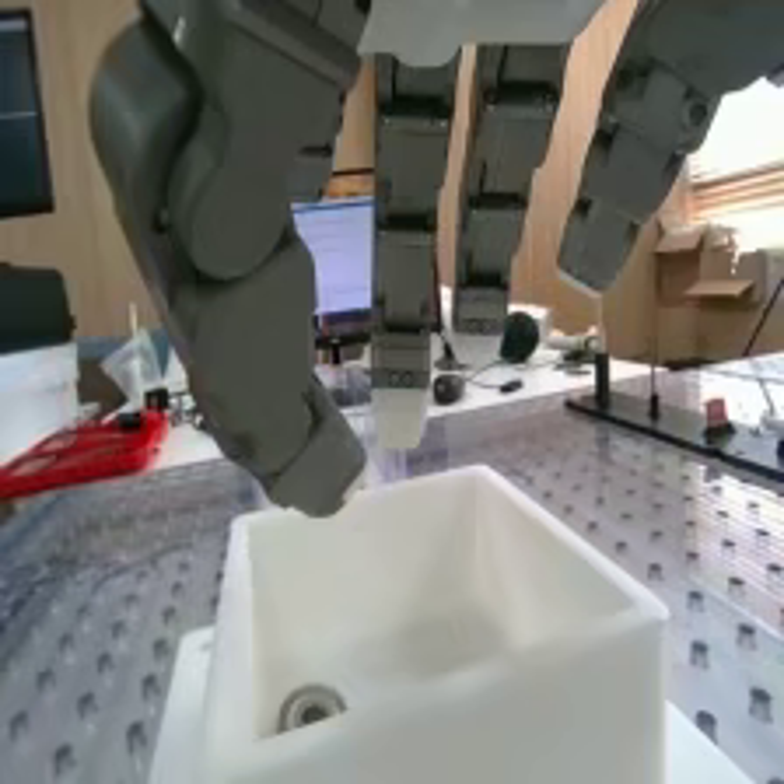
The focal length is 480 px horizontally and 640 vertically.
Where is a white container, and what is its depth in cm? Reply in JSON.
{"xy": [463, 631], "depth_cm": 20.1}
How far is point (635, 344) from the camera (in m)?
3.33
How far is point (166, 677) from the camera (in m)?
0.21
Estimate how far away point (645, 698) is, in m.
0.12
